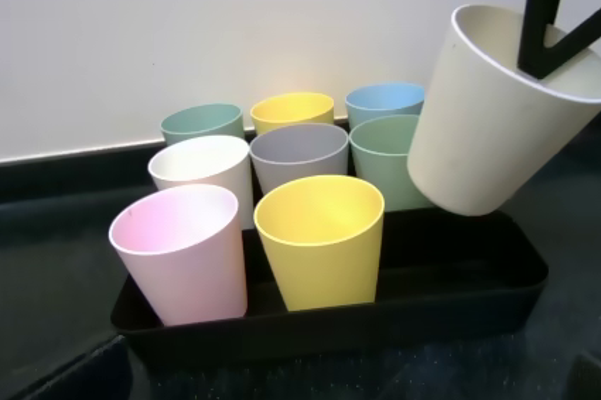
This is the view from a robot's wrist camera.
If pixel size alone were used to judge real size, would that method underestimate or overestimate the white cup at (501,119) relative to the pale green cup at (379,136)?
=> Overestimate.
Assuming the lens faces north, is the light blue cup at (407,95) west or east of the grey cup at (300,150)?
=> East.
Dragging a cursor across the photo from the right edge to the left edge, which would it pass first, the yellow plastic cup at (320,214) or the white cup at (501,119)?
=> The white cup.
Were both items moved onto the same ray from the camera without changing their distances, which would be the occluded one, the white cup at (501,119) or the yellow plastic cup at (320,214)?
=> The yellow plastic cup.
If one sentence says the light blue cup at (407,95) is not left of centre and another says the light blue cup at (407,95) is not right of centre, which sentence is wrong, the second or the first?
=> The second.
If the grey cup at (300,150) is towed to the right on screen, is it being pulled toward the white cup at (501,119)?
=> Yes.
